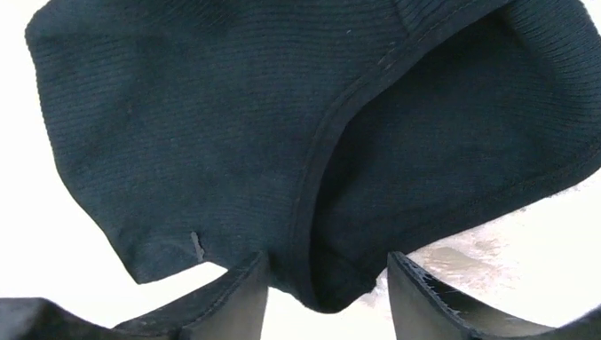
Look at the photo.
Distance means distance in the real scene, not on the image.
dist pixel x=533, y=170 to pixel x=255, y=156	8.8 centimetres
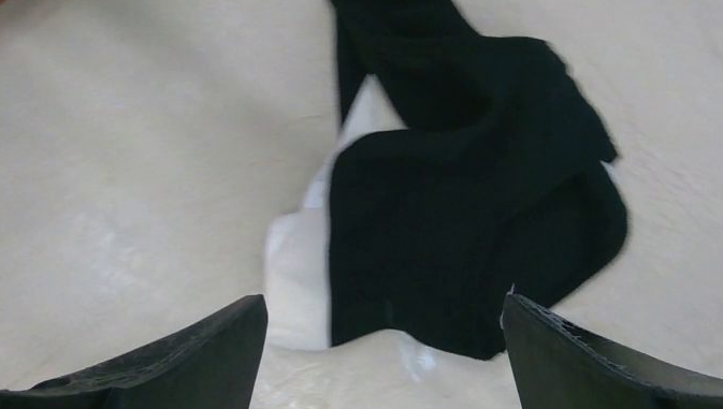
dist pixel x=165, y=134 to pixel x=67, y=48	8.0 centimetres
